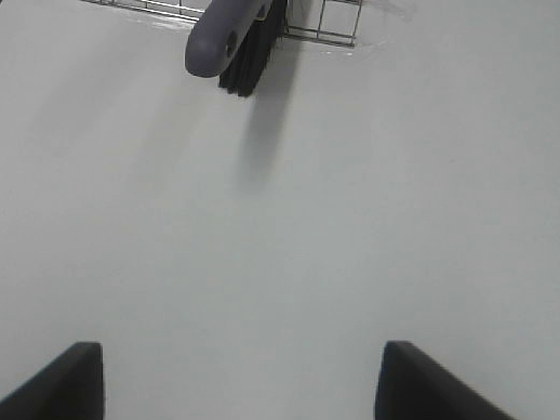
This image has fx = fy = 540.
### Is the brush located at <235, 35> less than 66 cm from where the fingers end?
yes

